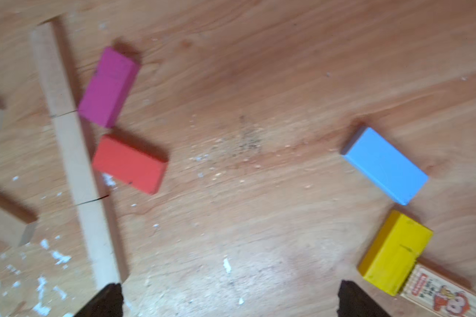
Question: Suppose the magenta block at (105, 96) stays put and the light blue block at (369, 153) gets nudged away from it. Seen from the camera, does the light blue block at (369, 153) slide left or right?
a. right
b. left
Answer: a.

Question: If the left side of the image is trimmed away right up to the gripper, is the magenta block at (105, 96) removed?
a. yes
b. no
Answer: a.

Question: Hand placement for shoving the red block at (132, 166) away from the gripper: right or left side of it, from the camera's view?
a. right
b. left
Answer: a.

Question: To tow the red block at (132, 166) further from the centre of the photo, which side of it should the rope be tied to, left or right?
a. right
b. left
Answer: b.

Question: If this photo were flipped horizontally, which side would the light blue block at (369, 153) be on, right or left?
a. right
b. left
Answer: b.

